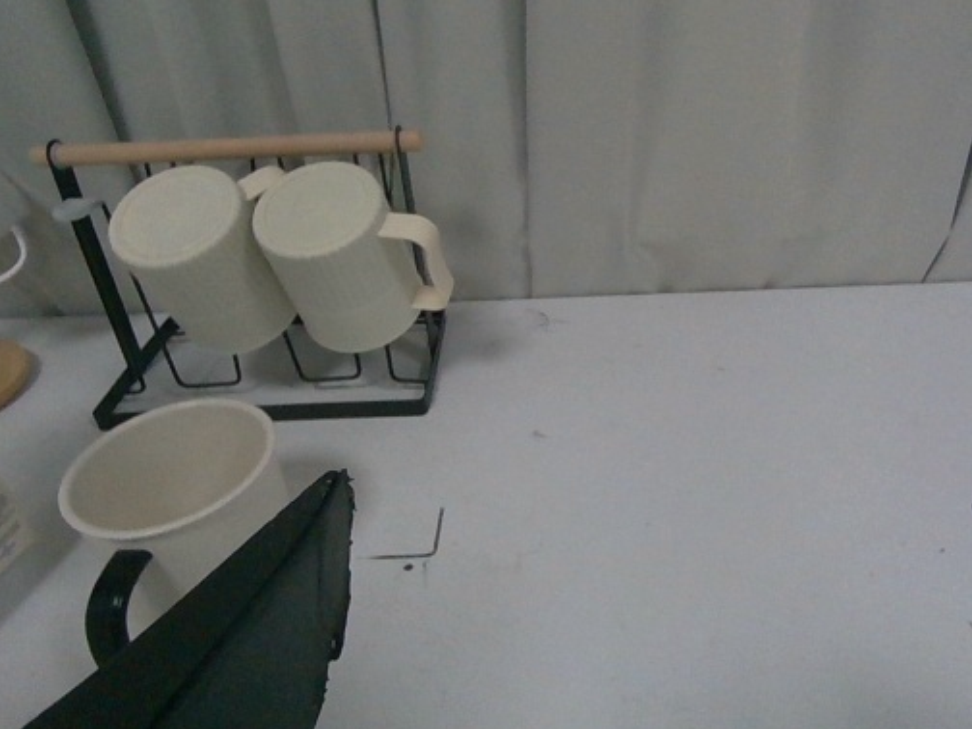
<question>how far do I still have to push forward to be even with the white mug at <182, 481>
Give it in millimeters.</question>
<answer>That'd be 226 mm.</answer>
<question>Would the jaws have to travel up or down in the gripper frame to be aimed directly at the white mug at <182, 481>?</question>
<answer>Shift down.</answer>
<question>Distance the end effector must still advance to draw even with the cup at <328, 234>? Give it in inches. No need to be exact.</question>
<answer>Around 12 in to go.</answer>
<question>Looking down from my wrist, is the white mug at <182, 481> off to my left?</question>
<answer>yes</answer>
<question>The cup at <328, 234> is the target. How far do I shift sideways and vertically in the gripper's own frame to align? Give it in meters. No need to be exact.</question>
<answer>It's 0.14 m left and 0.11 m down in the gripper's frame.</answer>
